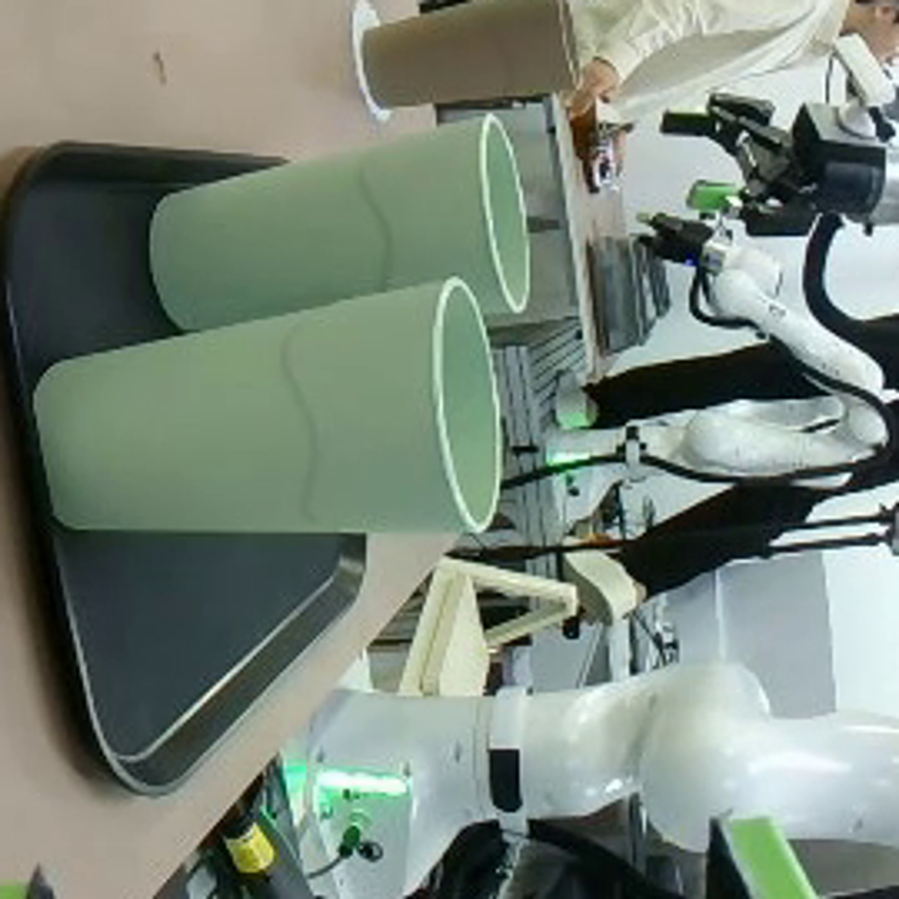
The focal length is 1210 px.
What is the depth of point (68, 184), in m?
0.455
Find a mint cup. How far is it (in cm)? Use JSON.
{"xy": [351, 414], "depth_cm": 36.6}
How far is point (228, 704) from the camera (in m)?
0.554
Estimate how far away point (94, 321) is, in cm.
46.4
